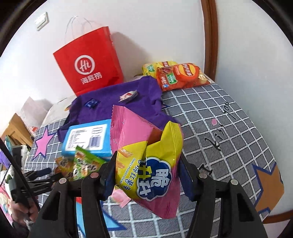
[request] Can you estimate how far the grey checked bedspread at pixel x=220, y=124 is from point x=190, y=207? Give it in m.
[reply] approx 0.210 m
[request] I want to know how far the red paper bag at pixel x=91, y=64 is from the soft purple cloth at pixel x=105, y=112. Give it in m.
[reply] roughly 0.197 m
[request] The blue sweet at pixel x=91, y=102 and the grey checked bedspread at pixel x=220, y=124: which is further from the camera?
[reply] The blue sweet, by depth.
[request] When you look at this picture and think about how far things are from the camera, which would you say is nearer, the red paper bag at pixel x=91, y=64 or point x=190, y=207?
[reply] Point x=190, y=207 is nearer the lens.
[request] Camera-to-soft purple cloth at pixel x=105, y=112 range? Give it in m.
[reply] Depth: 0.352 m.
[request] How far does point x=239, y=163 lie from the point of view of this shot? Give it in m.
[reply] Somewhere near 0.176 m.
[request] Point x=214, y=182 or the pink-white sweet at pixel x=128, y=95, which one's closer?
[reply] Point x=214, y=182 is nearer the lens.
